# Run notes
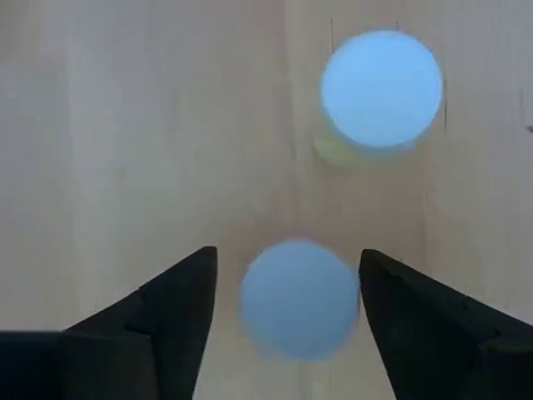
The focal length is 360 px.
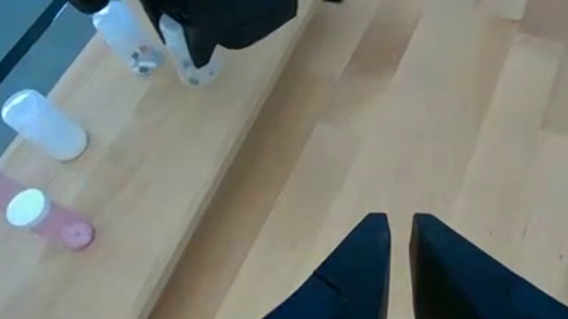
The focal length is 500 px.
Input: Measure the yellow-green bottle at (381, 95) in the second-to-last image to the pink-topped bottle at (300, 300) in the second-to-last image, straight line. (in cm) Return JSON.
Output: {"estimate_cm": 4.9}
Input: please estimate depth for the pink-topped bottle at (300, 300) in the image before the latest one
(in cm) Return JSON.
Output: {"estimate_cm": 8.1}
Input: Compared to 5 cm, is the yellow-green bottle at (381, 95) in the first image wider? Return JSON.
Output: {"estimate": false}
